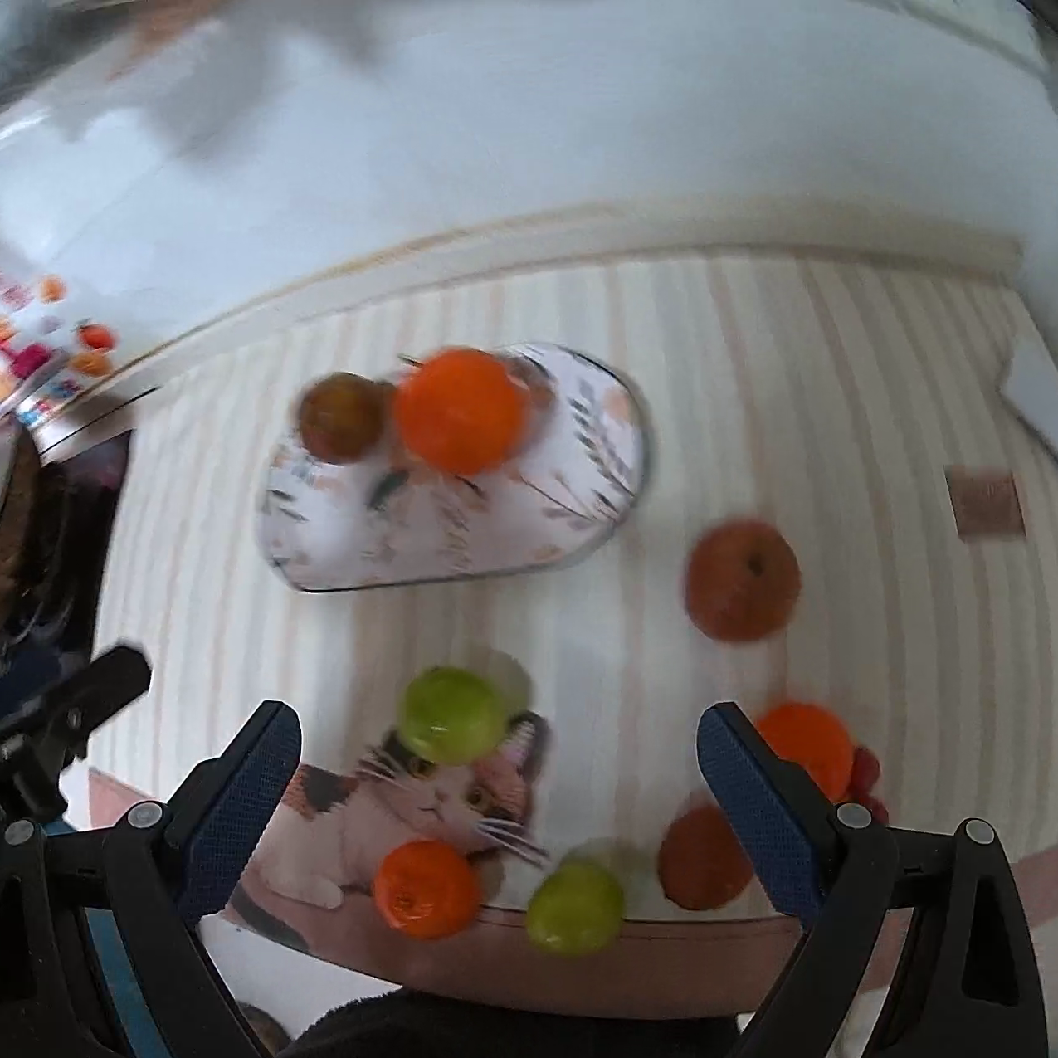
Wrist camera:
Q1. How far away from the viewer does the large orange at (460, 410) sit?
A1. About 274 millimetres

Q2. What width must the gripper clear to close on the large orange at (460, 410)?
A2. About 74 millimetres

